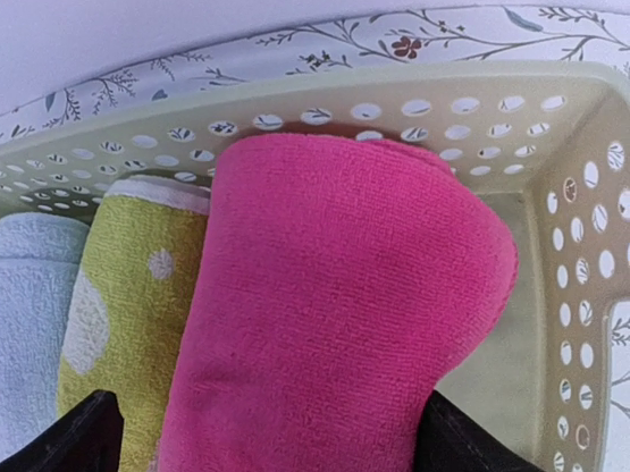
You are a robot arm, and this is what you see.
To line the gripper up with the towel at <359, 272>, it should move 0.02 m to the right and 0.04 m up.
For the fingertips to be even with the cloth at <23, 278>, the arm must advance 0.05 m.
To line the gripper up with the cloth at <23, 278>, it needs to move 0.10 m to the left.
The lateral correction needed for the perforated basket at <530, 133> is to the right.
